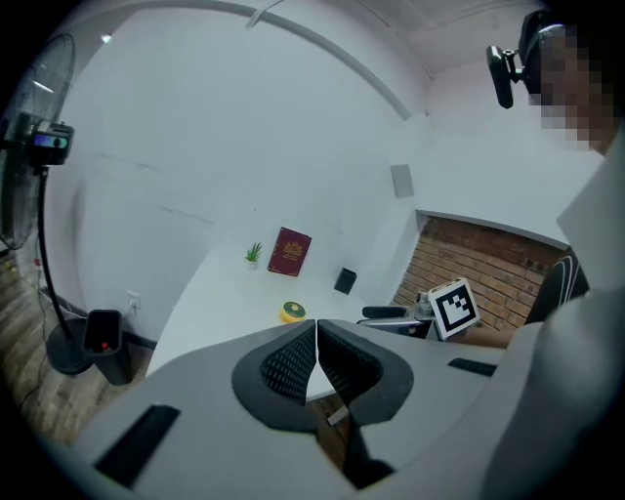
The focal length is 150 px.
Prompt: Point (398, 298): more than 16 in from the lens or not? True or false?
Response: True.

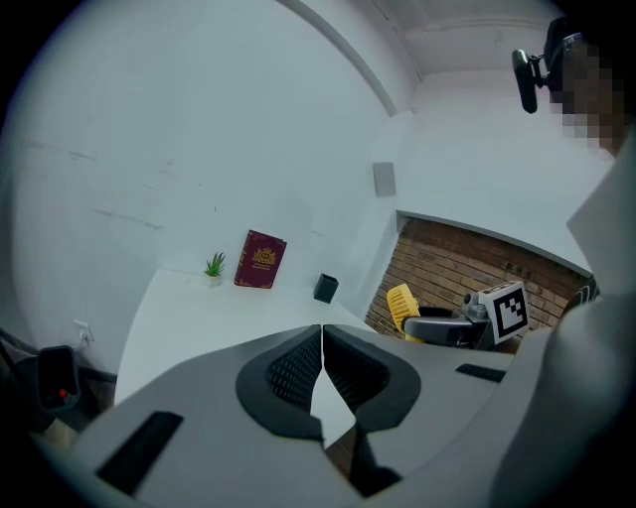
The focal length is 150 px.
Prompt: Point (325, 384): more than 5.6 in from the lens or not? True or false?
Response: True.

